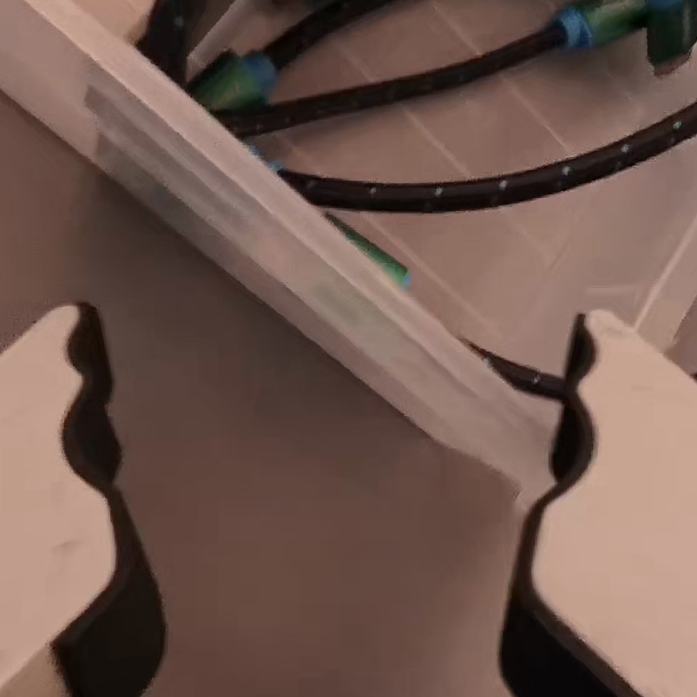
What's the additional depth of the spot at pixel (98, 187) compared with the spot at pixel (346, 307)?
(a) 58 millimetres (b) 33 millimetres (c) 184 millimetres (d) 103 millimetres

(a) 58 millimetres

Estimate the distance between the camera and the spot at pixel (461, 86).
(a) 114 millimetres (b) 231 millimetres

(b) 231 millimetres

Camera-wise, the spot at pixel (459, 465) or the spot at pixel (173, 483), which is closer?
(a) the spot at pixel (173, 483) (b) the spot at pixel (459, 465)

(a) the spot at pixel (173, 483)

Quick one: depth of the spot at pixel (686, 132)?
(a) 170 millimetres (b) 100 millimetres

(a) 170 millimetres

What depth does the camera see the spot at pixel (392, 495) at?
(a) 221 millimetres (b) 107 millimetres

(a) 221 millimetres

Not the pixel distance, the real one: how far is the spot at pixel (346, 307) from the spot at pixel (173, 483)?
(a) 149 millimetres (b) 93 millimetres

(b) 93 millimetres

